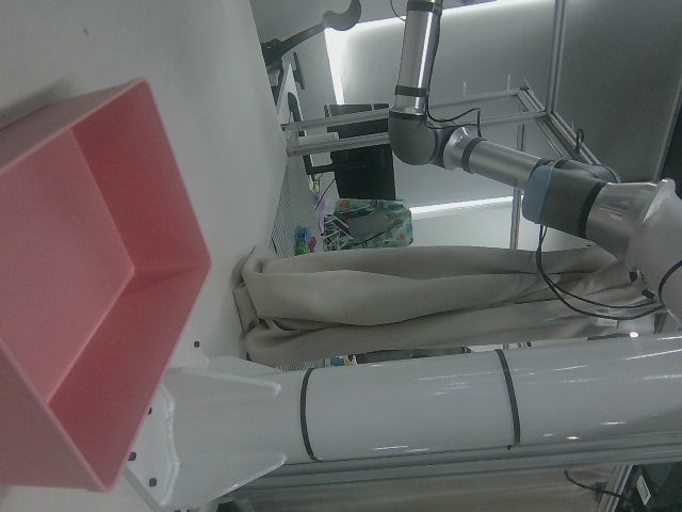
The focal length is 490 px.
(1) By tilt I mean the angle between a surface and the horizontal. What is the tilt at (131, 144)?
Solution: around 89°
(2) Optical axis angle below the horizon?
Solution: around 6°
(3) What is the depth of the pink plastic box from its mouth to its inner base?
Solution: around 9.7 centimeters
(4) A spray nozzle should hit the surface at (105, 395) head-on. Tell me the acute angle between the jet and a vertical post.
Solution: around 89°
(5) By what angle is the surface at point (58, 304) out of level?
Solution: around 1°
